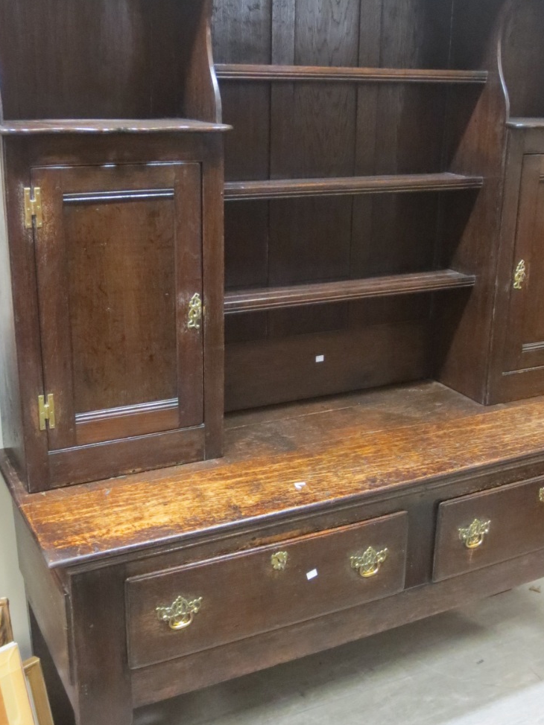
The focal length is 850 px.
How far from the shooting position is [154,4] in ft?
5.97

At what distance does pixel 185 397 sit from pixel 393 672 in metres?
1.10

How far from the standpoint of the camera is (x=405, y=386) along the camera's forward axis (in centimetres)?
235

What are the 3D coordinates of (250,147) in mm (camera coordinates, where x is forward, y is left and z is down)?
(2009, 50, -508)

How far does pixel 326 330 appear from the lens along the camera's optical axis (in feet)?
7.33

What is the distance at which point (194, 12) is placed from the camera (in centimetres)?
174

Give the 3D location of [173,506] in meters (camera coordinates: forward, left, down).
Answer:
(1.68, 0.19, 0.28)

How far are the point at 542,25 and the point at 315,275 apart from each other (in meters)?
0.91

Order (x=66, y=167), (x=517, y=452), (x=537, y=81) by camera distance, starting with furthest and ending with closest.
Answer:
(x=537, y=81)
(x=517, y=452)
(x=66, y=167)

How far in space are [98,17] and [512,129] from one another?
0.97m

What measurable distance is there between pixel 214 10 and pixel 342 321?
0.83 m

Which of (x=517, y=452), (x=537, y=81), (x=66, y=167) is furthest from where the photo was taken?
(x=537, y=81)

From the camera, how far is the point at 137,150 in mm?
1617

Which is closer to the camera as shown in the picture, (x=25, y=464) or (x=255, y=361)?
(x=25, y=464)

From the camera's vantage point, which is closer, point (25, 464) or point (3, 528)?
point (25, 464)

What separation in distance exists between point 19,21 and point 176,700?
1.70 meters

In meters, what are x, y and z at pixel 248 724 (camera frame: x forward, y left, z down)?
(2.19, 0.06, 0.93)

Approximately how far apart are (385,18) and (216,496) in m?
1.24

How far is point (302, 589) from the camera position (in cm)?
177

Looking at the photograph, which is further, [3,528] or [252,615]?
[3,528]

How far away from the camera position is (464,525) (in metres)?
1.94

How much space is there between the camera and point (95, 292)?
1673mm

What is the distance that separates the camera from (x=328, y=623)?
1838 millimetres
